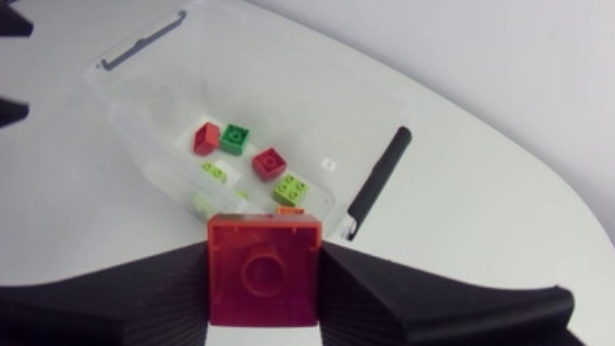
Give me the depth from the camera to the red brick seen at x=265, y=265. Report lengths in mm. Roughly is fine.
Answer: 95
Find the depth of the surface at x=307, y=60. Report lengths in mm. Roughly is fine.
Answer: 356
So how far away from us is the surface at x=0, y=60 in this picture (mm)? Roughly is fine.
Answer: 488
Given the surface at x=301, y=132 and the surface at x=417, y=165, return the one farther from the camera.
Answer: surface at x=417, y=165
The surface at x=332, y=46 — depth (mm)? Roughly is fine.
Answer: 643
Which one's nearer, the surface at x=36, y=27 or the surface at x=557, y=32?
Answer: surface at x=557, y=32
